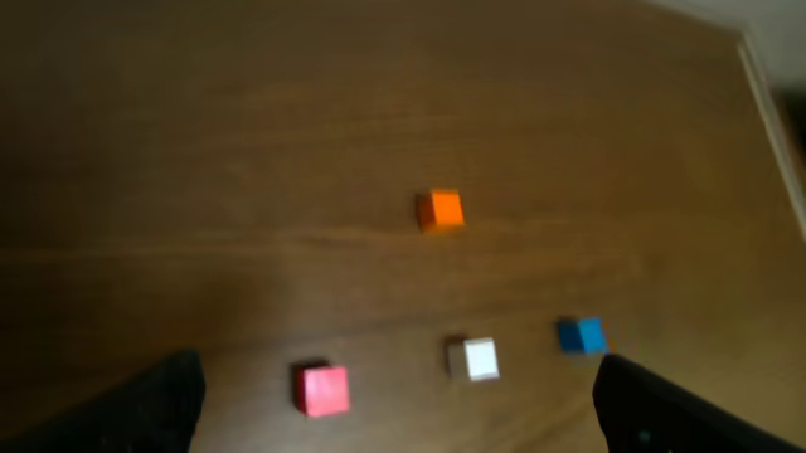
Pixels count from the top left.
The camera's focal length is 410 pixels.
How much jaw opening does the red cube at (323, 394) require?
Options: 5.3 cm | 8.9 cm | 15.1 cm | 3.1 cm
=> 3.1 cm
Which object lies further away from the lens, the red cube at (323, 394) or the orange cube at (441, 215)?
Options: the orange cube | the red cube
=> the orange cube
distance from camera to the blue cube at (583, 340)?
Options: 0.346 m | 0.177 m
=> 0.346 m
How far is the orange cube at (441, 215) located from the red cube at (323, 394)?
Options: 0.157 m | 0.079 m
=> 0.157 m
